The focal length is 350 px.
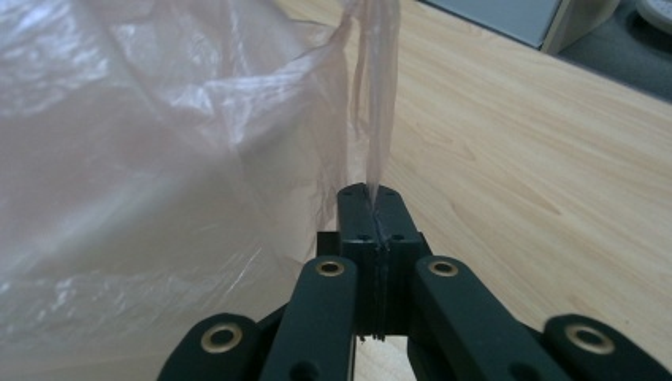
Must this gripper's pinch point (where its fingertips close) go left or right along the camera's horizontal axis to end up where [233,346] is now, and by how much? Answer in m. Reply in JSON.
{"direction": "left", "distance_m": 0.025}

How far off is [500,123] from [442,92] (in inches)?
2.44

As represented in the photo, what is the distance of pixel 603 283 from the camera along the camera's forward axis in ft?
0.692

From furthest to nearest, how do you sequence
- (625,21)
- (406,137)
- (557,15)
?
(625,21), (557,15), (406,137)

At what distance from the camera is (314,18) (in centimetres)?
44.2

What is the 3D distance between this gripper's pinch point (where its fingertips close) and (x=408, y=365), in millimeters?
118

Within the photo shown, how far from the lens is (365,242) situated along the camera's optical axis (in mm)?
82

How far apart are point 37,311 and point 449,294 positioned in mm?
228

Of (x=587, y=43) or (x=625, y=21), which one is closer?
(x=587, y=43)

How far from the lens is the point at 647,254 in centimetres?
22.2

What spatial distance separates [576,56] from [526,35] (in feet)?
0.812

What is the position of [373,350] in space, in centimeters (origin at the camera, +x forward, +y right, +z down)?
(19.1, 2.2, 8.8)

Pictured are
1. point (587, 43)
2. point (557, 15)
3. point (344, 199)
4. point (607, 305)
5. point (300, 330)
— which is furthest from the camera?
point (587, 43)

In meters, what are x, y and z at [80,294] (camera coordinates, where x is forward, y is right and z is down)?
(0.195, -0.146, 0.059)

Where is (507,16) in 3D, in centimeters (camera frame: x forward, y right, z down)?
(137.3, 69.8, -70.2)

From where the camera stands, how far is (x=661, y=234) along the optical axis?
0.231m

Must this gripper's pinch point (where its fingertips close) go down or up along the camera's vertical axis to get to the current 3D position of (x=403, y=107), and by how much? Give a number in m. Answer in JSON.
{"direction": "up", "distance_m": 0.087}

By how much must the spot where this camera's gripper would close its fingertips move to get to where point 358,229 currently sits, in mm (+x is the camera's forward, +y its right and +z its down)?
(-26, -3, 1)

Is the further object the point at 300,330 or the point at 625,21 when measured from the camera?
the point at 625,21

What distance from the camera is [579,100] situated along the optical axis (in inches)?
12.63

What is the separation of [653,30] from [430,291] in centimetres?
212.0

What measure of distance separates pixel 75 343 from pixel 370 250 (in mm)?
196

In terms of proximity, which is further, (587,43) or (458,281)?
(587,43)

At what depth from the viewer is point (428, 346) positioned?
0.224ft

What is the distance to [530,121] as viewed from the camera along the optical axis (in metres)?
0.306

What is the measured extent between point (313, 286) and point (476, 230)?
19.9 centimetres

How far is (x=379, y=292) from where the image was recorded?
8.2 cm
